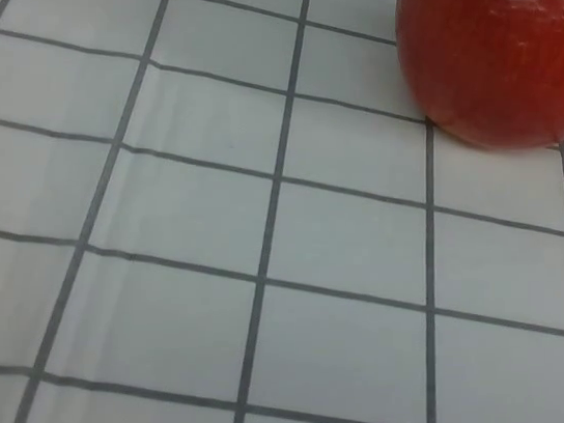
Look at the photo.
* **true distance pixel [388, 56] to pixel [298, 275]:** 10.9 centimeters.
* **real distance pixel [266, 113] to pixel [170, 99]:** 3.0 centimeters.
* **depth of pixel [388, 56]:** 32.7 centimeters.
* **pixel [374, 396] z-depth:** 23.0 centimeters.
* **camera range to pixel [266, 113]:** 29.6 centimeters.
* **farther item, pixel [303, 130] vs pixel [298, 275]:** Pixel [303, 130].
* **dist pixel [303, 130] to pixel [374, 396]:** 9.7 centimeters.
